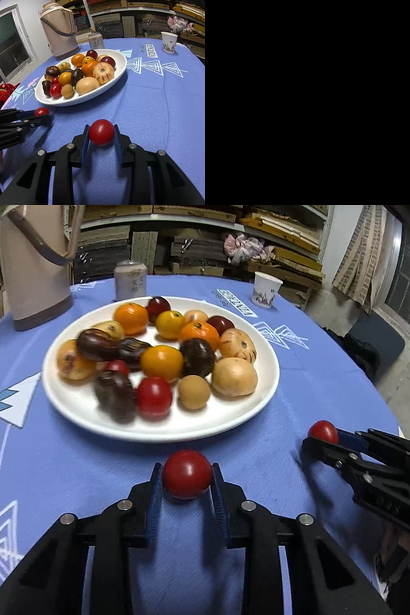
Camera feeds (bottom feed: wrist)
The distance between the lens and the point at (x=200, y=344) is 0.168m.
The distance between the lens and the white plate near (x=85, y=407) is 0.145m.
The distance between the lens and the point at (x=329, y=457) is 0.127m.
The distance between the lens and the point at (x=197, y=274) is 1.100m.
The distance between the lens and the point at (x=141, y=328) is 0.227m.
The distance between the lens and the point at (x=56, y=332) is 0.242m.
